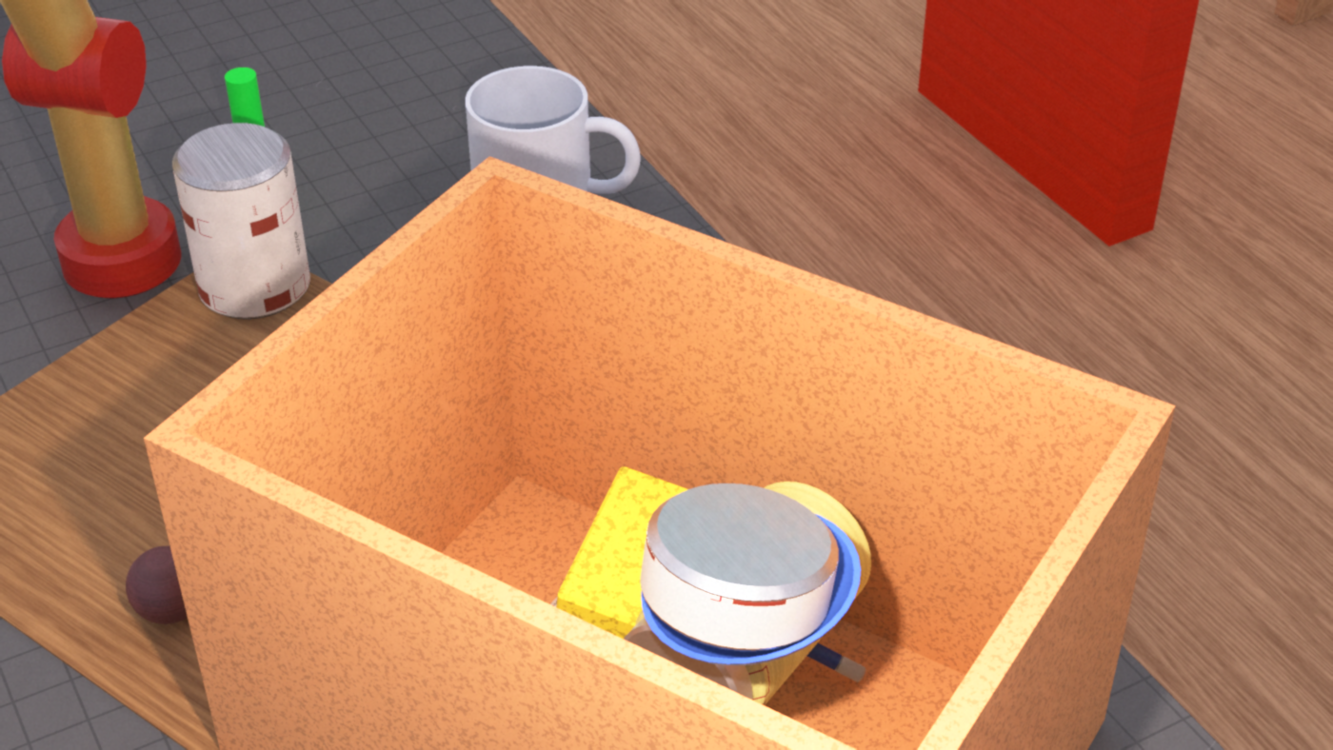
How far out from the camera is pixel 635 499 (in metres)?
0.993

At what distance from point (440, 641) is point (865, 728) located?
0.928ft

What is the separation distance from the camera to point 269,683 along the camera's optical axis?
916 mm

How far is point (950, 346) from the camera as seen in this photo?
35.33 inches

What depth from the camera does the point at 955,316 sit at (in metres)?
2.352

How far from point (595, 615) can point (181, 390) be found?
389 mm

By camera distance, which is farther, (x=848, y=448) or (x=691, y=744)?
(x=848, y=448)

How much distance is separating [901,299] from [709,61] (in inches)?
23.93

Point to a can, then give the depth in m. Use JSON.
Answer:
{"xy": [738, 567], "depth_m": 0.818}

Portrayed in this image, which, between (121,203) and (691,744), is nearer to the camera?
(691,744)

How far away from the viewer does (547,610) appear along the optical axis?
2.522 ft

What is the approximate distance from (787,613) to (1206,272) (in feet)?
5.700

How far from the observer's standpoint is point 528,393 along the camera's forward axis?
3.581 feet

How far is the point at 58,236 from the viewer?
1.277 meters

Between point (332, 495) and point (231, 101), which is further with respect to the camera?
point (231, 101)

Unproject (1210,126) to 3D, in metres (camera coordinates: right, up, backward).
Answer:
(0.759, 0.347, -2.672)

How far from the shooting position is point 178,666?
1035 millimetres

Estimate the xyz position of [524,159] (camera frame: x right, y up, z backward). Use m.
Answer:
(-0.096, 0.145, -1.288)
